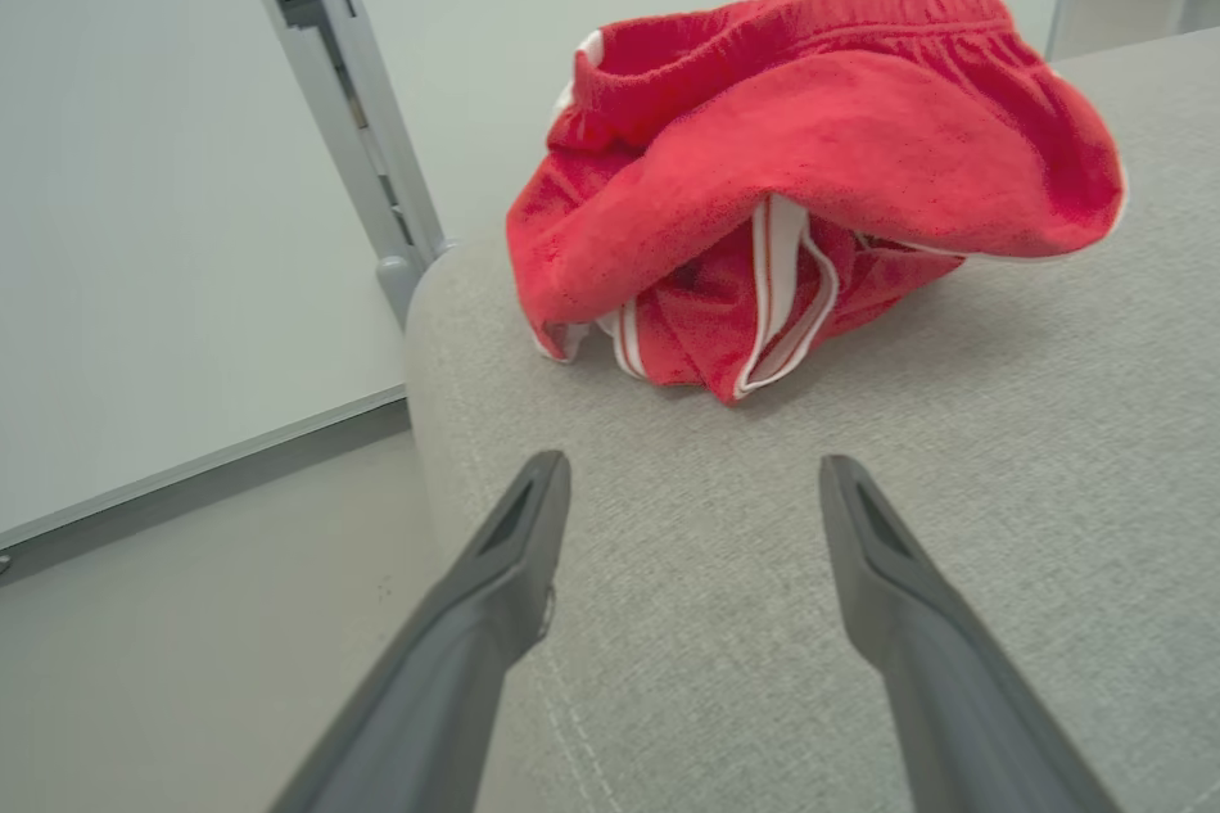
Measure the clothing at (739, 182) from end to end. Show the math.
Physical size ≈ 21.6 cm
Endpoints: (516, 282), (1034, 52)
Apparent size = √((1034 - 516)² + (282 - 52)²) = 567 px
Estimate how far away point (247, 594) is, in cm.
66.6
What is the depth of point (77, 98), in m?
0.522
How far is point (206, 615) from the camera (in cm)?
65.0
